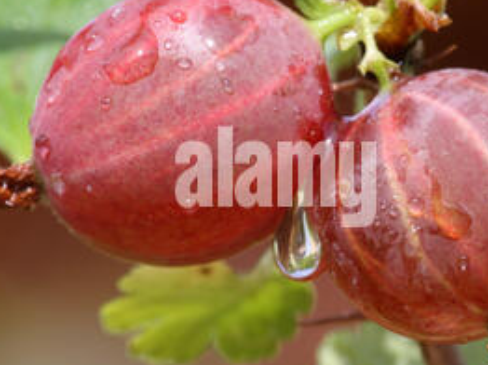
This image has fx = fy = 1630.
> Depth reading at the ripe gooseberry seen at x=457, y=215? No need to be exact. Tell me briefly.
Somewhere near 102 millimeters.
